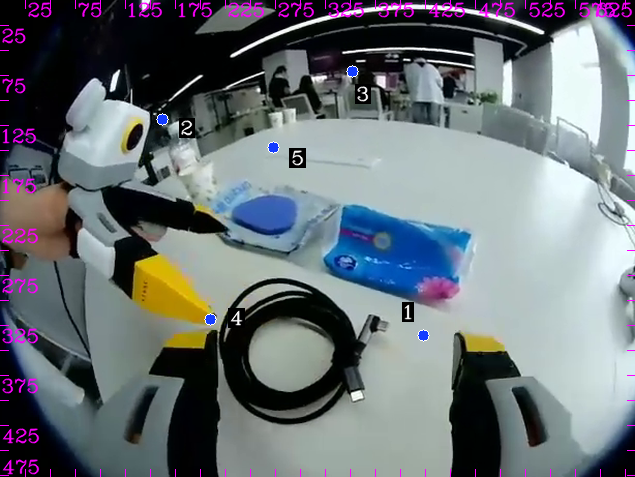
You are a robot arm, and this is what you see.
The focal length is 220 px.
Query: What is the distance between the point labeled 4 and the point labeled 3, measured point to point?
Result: 3.7 metres
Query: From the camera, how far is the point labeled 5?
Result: 0.7 metres
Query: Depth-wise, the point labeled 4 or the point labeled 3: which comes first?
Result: the point labeled 4
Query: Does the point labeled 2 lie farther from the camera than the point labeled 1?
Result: yes
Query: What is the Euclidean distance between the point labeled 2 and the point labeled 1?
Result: 5.9 metres
